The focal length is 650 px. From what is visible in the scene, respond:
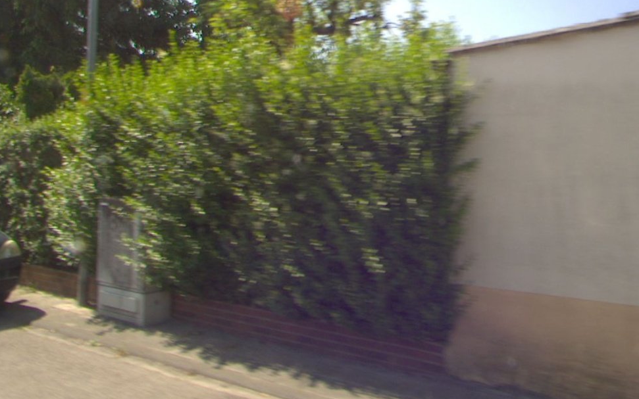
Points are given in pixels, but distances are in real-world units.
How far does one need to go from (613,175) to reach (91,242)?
5398mm

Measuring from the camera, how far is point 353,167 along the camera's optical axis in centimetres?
490

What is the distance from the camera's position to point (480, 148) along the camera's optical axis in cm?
446

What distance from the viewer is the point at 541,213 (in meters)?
4.18

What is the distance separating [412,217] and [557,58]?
147cm

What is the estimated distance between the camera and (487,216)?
4.43 m

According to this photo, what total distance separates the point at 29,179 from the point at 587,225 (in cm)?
704

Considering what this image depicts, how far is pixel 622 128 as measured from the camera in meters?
3.81

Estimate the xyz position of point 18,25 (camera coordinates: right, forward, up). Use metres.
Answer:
(-10.39, 23.61, 5.86)

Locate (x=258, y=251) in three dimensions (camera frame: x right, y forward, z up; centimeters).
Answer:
(-50, 562, -42)

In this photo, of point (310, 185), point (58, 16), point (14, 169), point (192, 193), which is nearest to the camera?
point (310, 185)

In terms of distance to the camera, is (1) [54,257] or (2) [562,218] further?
(1) [54,257]

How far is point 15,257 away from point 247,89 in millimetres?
3177

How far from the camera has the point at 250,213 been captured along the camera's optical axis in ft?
17.9

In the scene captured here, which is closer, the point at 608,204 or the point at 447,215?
the point at 608,204

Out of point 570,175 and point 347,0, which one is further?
point 347,0

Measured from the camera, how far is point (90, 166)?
705cm

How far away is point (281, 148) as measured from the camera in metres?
5.26

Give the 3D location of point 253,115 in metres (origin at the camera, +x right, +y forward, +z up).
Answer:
(-0.53, 5.41, 0.67)

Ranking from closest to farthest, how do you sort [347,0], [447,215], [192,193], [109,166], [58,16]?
[447,215]
[192,193]
[347,0]
[109,166]
[58,16]

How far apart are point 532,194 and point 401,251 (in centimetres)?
104

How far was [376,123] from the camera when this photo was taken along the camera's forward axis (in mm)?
4766

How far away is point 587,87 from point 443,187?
1.19 m
